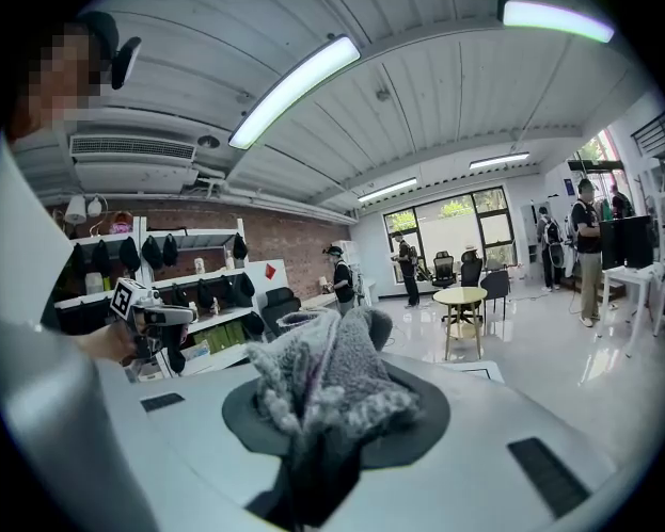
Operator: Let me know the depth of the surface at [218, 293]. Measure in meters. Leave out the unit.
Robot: 1.48
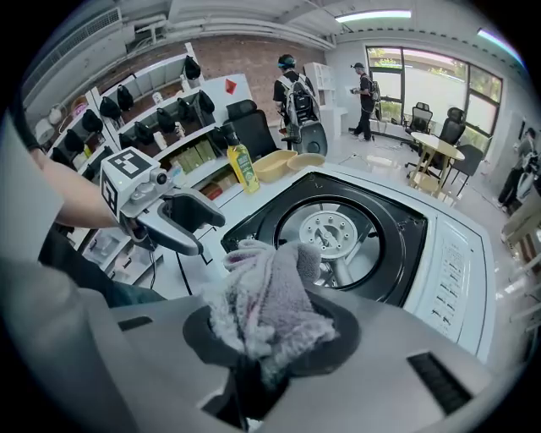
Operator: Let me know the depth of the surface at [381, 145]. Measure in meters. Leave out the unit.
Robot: 2.22
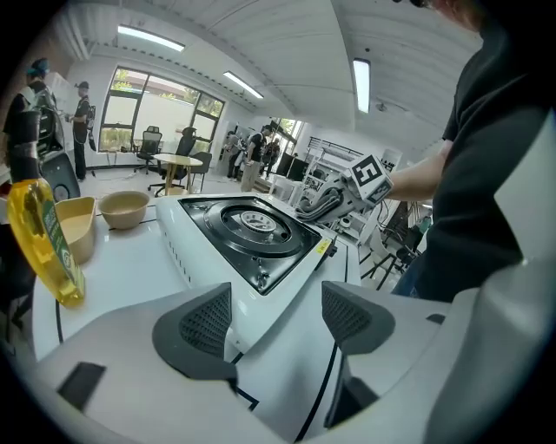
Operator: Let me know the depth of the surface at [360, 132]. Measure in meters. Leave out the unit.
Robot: 3.08
